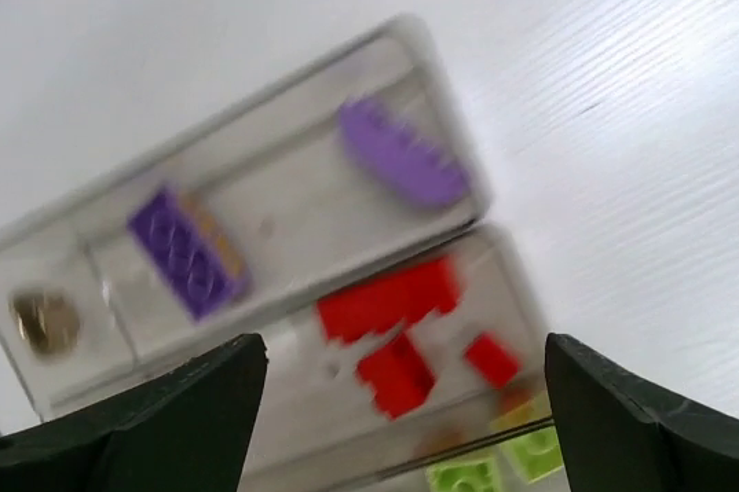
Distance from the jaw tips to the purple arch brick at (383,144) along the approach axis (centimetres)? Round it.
around 11 cm
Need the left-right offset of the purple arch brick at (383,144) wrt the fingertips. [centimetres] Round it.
left by 1 cm
